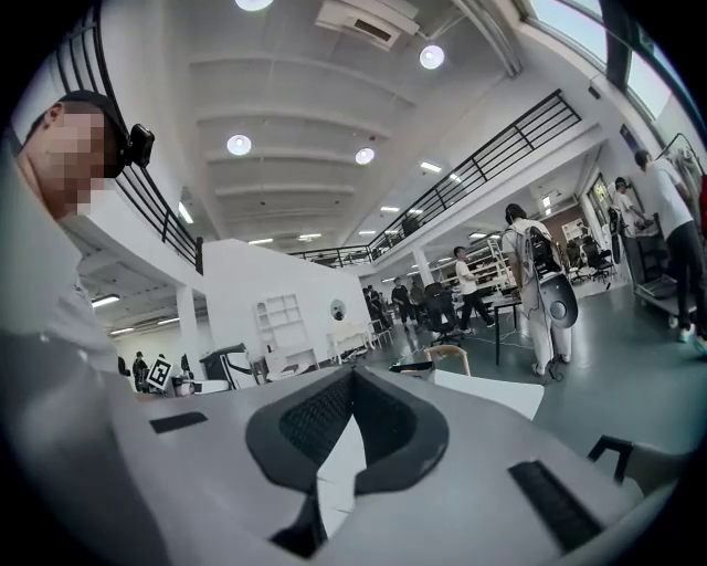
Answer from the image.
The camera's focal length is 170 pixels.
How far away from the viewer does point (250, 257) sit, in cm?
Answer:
The depth is 355.9 centimeters.
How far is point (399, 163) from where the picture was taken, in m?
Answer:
Looks like 4.542 meters.
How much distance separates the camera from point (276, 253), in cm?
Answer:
Close to 385.1 centimeters.
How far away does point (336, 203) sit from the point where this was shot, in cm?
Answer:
It's roughly 718.7 centimeters from the lens.
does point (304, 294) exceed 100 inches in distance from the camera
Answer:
Yes
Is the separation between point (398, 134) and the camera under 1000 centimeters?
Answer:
Yes
